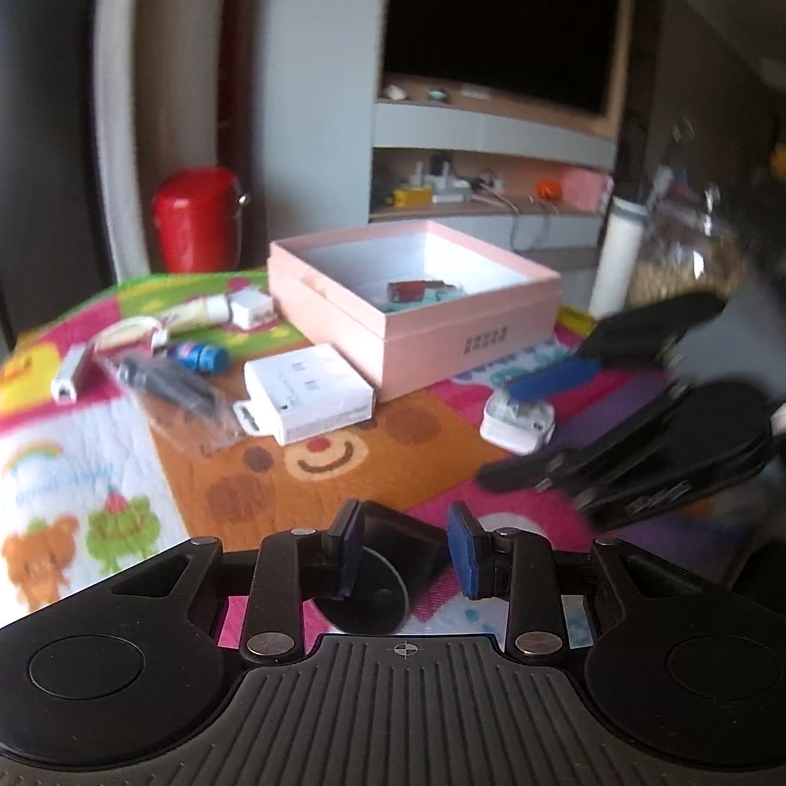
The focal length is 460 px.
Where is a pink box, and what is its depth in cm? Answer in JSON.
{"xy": [326, 281], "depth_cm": 32.8}
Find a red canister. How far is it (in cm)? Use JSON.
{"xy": [198, 204], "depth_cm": 102.8}
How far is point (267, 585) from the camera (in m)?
0.076
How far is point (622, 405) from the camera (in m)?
0.341
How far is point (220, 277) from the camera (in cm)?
49.6
